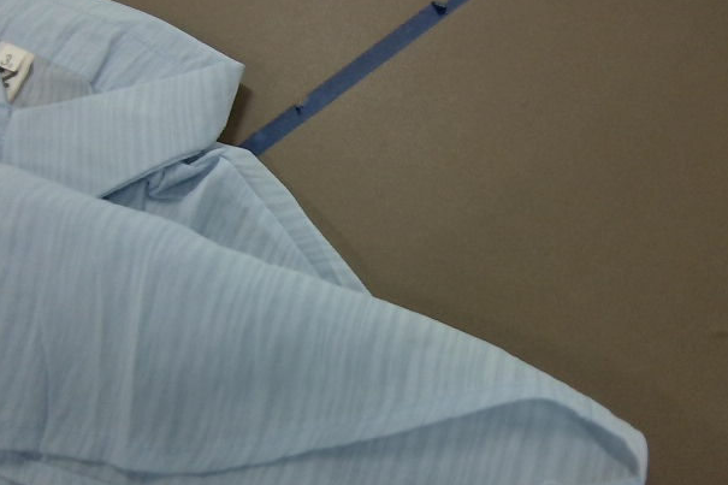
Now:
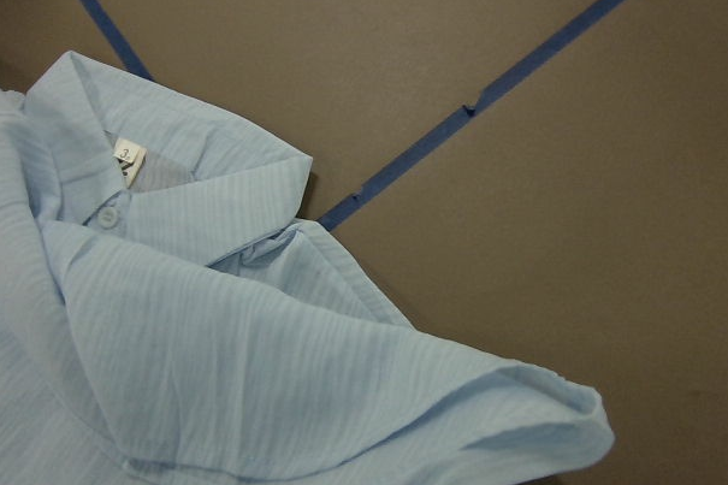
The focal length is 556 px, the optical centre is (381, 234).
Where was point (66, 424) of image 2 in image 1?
out of view
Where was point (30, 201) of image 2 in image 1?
out of view
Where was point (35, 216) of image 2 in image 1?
out of view
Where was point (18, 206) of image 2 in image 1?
out of view
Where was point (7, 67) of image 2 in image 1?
out of view
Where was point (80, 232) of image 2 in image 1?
out of view
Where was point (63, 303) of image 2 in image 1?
out of view
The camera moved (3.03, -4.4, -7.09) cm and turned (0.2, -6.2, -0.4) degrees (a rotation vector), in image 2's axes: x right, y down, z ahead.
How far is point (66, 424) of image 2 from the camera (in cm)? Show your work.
Match in image 1: out of view, so can't triangulate
Depth by eye ≈ 25.5 cm
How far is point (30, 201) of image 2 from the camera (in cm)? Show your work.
Match in image 1: out of view, so can't triangulate
Depth by eye ≈ 28.3 cm
